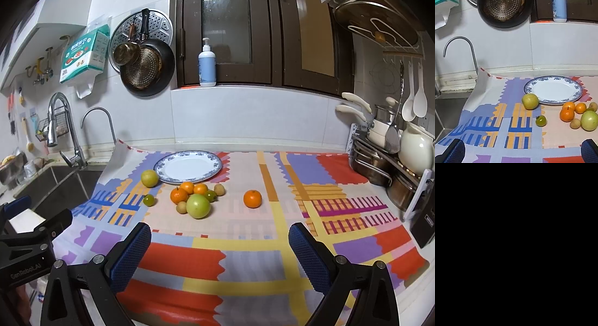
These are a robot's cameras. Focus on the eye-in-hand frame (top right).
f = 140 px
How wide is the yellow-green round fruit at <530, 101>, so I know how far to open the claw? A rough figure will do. 48 millimetres
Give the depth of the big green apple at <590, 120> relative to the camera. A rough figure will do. 311 millimetres
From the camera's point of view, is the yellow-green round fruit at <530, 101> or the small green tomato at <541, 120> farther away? The yellow-green round fruit
